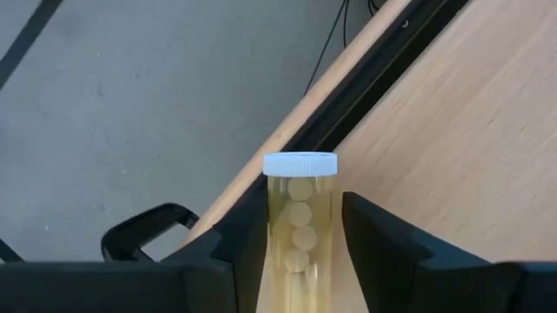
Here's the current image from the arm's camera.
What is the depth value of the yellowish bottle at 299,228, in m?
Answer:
0.095 meters from the camera.
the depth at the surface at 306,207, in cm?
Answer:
Roughly 9.4 centimeters.
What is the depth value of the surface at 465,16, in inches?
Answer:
It's 4.1 inches away.
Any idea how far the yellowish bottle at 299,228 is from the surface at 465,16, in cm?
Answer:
Somewhere around 9.9 centimeters.
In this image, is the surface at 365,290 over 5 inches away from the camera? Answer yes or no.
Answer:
No
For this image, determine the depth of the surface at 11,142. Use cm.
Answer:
It's roughly 119.9 centimeters from the lens.
